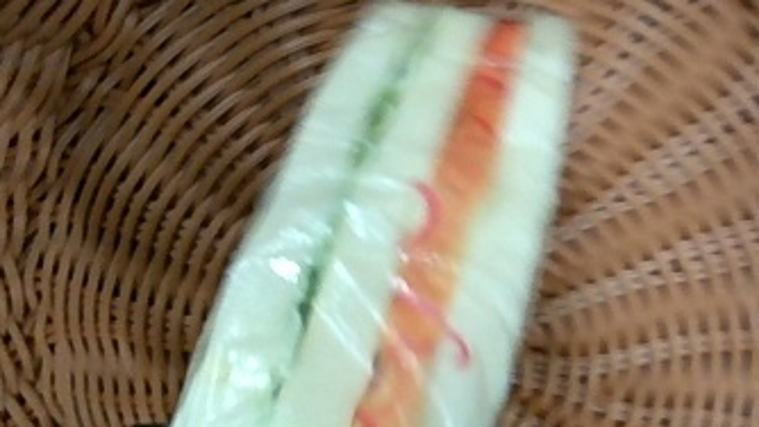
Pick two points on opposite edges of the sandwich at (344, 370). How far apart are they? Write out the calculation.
Real size ~ 5.3 cm
Opposite edges: (201, 341), (502, 402)
Size in pixels = sqrt((502 - 201)**2 + (402 - 341)**2) = 307 px
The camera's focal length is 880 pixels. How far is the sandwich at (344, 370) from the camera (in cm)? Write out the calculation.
Depth = focal length * real size / size in pixels = 880 * 5.3 / 307 = 15.2 cm
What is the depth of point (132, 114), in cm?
22.2
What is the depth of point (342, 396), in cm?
14.2
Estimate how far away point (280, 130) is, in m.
0.220
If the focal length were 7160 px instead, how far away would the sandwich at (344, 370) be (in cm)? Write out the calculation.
Depth = focal length * real size / size in pixels = 7160 * 5.3 / 307 = 123.6 cm
